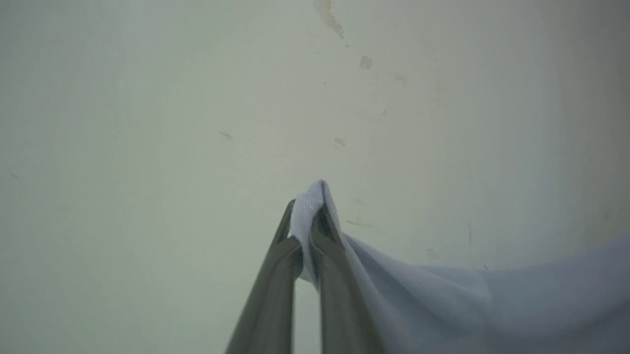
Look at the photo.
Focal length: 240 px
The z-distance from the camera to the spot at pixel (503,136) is 0.353 m.
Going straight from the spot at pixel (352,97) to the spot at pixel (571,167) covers 0.393 m.
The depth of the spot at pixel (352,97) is 0.320 m.
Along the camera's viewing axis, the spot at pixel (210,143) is 0.313 m out.
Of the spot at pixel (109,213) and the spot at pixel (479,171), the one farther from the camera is the spot at pixel (479,171).
